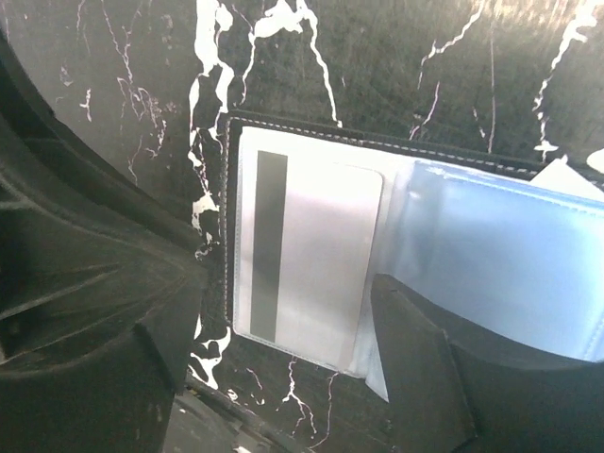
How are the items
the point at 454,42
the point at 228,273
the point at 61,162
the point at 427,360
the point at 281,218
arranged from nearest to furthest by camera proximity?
the point at 427,360
the point at 454,42
the point at 61,162
the point at 281,218
the point at 228,273

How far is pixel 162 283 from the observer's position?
0.153m

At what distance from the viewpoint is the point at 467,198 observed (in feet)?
0.446

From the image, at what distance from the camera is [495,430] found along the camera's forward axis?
0.203 feet

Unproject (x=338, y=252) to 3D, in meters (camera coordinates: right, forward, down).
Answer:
(0.014, 0.164, 0.010)

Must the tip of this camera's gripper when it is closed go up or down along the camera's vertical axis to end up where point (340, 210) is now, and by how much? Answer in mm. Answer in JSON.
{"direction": "up", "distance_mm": 27}

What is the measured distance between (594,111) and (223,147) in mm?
128

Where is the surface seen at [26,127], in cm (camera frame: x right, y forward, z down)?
(-9.3, 13.5, -3.3)

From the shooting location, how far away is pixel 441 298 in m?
0.152

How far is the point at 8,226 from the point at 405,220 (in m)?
0.124

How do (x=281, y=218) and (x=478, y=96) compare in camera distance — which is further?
(x=281, y=218)

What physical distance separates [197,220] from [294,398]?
0.329 feet

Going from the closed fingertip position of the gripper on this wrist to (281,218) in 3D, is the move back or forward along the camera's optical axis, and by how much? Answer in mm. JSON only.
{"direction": "forward", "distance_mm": 22}

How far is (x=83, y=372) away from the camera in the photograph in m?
0.065

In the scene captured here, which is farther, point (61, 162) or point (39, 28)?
point (39, 28)

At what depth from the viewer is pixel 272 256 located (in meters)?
0.179

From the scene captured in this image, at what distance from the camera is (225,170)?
0.177 m

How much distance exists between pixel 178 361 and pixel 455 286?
0.098m

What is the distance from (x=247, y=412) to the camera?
222 millimetres

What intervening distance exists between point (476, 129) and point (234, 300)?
130mm

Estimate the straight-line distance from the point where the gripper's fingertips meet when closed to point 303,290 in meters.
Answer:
0.030

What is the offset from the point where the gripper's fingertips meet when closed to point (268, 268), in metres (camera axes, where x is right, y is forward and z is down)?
(-0.009, 0.034, -0.002)

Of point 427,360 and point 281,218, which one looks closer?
point 427,360

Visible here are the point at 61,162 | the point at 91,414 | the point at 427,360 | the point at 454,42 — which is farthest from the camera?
the point at 61,162

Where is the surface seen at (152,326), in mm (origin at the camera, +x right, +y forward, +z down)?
(-36, 96, 24)

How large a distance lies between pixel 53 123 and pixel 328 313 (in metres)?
0.129

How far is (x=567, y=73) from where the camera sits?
0.115 metres
